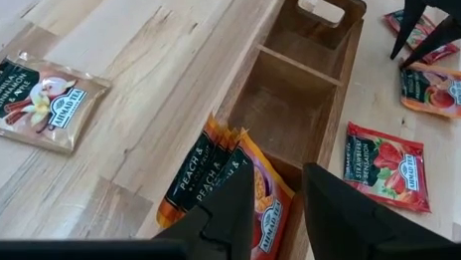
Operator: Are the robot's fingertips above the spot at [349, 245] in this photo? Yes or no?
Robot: Yes.
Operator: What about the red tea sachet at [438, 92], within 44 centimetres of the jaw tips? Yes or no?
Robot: Yes.
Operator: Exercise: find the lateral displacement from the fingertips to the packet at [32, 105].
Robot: 16.3 centimetres to the left, more or less.
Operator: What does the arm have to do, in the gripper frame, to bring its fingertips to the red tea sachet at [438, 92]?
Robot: Shift 18.1 centimetres to the right, 2.6 centimetres down and 22.4 centimetres forward.
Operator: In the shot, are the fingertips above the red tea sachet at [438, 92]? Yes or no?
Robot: No.
